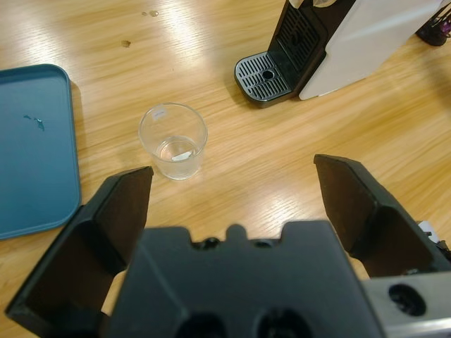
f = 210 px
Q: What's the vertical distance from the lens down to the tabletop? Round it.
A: about 29 centimeters
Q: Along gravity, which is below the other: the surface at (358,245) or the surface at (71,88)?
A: the surface at (71,88)
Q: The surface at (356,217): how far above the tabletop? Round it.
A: about 22 centimeters
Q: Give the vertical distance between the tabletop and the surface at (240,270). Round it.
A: about 24 centimeters
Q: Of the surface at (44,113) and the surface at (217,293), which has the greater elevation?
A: the surface at (217,293)
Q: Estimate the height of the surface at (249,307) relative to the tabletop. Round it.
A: about 25 centimeters
